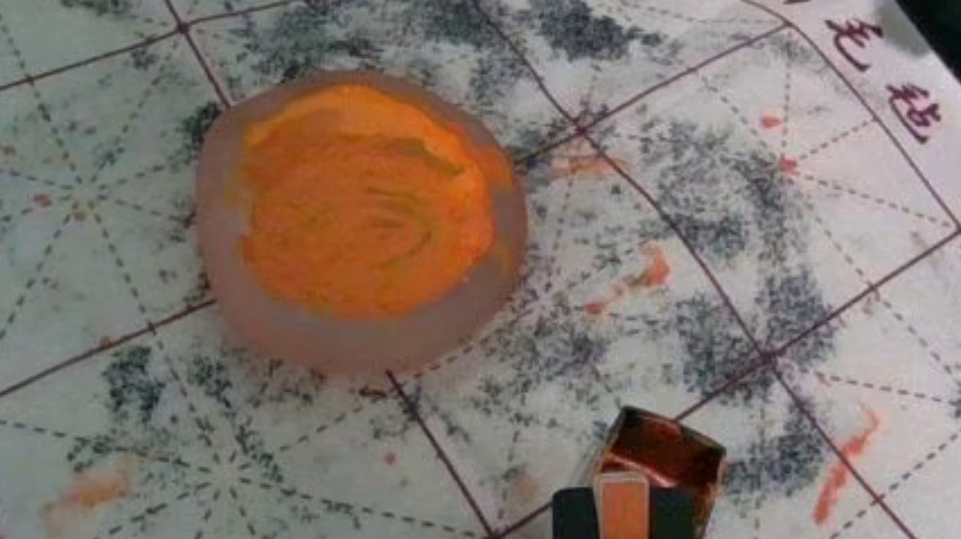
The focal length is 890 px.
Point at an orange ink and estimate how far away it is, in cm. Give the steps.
Location: (371, 219)
Endpoints: (253, 201), (488, 201)
Size in pixels = 488 - 253 = 235 px
Real size ≈ 6.7 cm
Distance from the camera = focal length * real size / size in pixels = 890 * 6.7 / 235 = 25.4 cm
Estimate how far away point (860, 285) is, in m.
0.290
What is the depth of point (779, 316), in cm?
27.8
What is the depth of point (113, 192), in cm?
26.3
